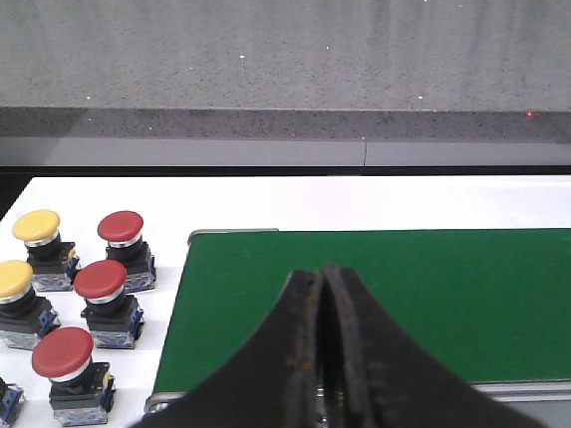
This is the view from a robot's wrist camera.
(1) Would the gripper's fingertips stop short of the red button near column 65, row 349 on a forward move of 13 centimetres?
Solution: yes
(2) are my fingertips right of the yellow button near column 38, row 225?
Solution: yes
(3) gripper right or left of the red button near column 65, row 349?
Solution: right
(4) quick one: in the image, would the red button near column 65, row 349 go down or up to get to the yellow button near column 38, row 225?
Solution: up
